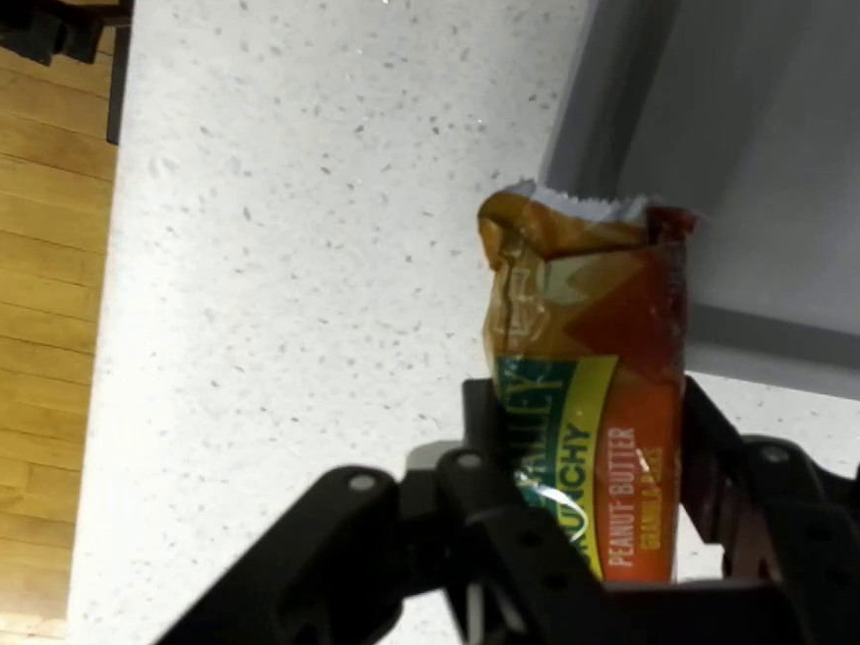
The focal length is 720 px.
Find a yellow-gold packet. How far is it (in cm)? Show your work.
Pixel: (570, 394)
Endpoints: (491, 376), (681, 387)
Size in the image = sqrt((681 - 491)**2 + (387 - 376)**2) = 190 px
Real size ~ 3.8 cm
Distance = focal length * real size / size in the image = 720 * 3.8 / 190 = 14.4 cm
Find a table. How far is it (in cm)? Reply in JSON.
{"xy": [285, 295], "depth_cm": 24.3}
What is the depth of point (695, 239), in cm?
24.7
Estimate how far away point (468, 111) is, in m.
0.22
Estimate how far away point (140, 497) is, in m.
0.27
